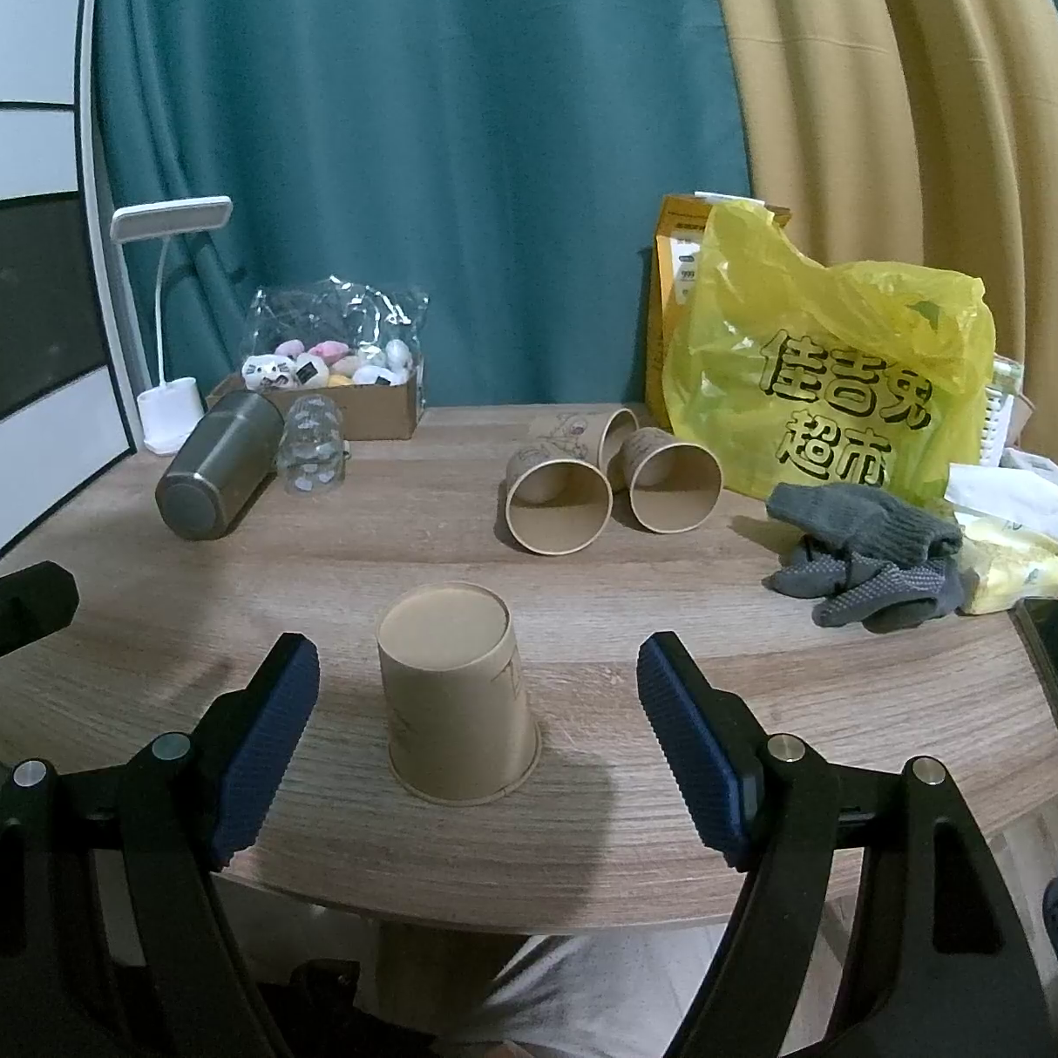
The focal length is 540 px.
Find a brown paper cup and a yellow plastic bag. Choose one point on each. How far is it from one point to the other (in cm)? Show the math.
Brown paper cup: at (464, 733), depth ≈ 19.6 cm
Yellow plastic bag: at (807, 371), depth ≈ 39.7 cm
Gap in the image plane ≈ 35.5 cm
Depth gap = 39.7 − 19.6 = 20.1 cm
Total distance = √(gap in the image plane² + depth gap²) = √(35.5² + 20.1²) = 40.8 cm
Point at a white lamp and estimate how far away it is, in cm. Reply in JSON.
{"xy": [168, 406], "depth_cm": 63.0}
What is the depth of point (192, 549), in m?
0.418
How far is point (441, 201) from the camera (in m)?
0.588
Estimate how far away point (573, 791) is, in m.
0.214
